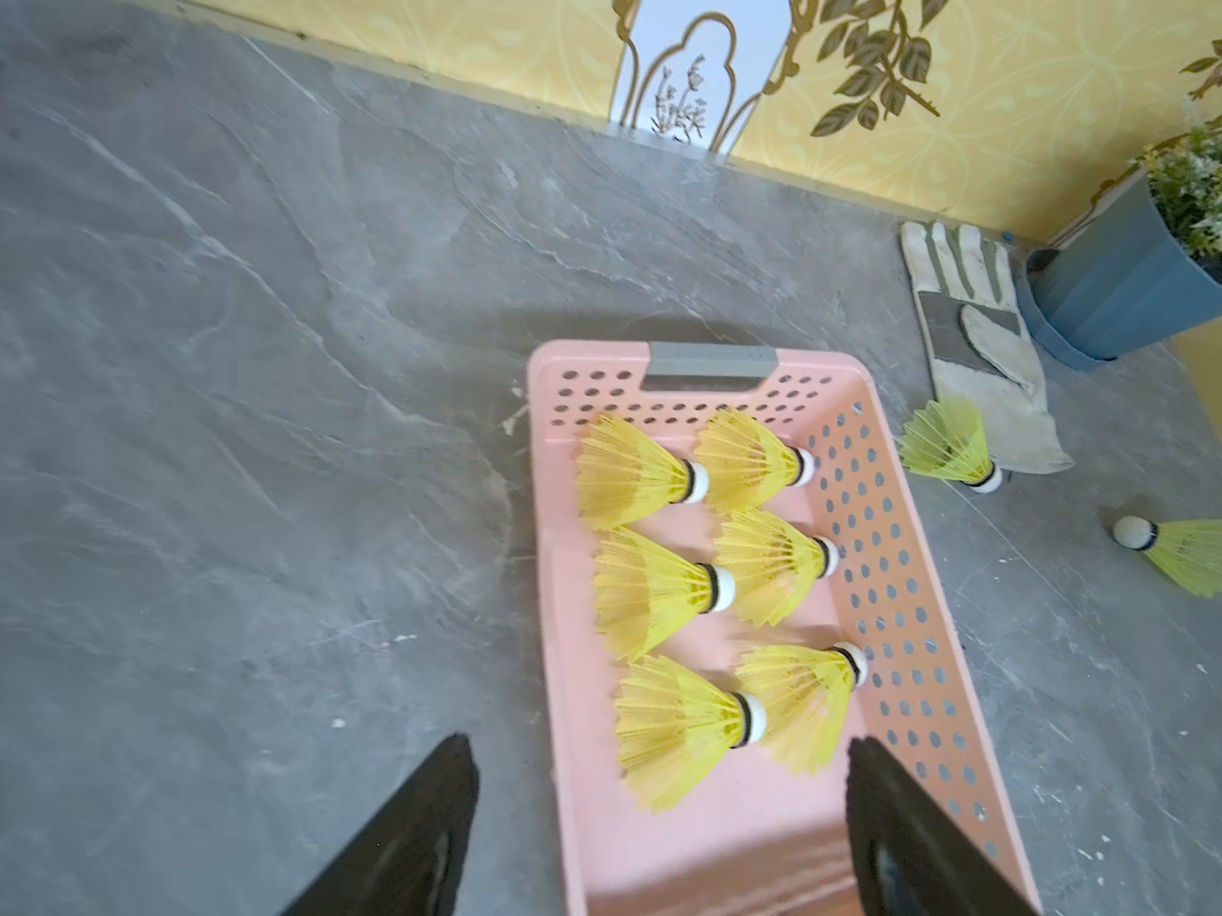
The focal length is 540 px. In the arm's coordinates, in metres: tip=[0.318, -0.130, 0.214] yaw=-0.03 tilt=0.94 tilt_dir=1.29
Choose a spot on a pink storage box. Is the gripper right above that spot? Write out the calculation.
Pink storage box: at (724, 875)
Spot straight below the gripper: (519, 740)
Gap right in the image: about 0.112 m
Gap up in the image: about -0.061 m
Image right, in the arm's axes = (cos(yaw), sin(yaw)) = (cos(-0.03), sin(-0.03)) = (1.000, -0.030)
Image up, in the arm's axes = (-sin(yaw), cos(yaw)) = (0.030, 1.000)
Move = gap right * image right + gap up * image up = 0.112 * (1.000, -0.030) + (-0.061) * (0.030, 1.000) = (0.110, -0.064) m
Target = tip + move = (0.318, -0.130) + (0.110, -0.064) = (0.428, -0.194) m
Length of the move = sqrt(0.110^2 + (-0.064)^2) = 0.127 m
Lined up (within 0.02 m)? 0.127 >= 0.02, so no
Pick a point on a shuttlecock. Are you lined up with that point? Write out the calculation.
Shuttlecock: at (682, 723)
Spot straight below the gripper: (519, 740)
Gap right in the image: about 0.071 m
Gap up in the image: about 0.007 m
Image right, in the arm's axes = (cos(yaw), sin(yaw)) = (cos(-0.03), sin(-0.03)) = (1.000, -0.030)
Image up, in the arm's axes = (-sin(yaw), cos(yaw)) = (0.030, 1.000)
Move = gap right * image right + gap up * image up = 0.071 * (1.000, -0.030) + 0.007 * (0.030, 1.000) = (0.071, 0.005) m
Target = tip + move = (0.318, -0.130) + (0.071, 0.005) = (0.389, -0.125) m
Length of the move = sqrt(0.071^2 + 0.005^2) = 0.071 m
Lined up (within 0.02 m)? 0.071 >= 0.02, so no
